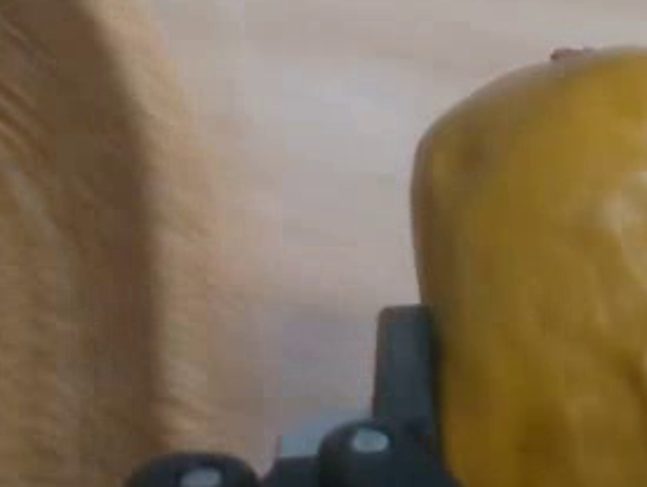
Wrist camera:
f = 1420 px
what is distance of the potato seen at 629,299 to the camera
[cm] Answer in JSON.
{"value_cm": 16.1}

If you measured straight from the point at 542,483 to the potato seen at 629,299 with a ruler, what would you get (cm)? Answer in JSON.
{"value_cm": 2.3}

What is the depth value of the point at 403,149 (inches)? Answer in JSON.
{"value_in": 14.3}

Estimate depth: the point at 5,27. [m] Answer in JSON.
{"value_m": 0.351}

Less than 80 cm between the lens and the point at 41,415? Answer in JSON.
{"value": true}

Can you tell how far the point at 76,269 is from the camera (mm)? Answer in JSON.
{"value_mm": 358}

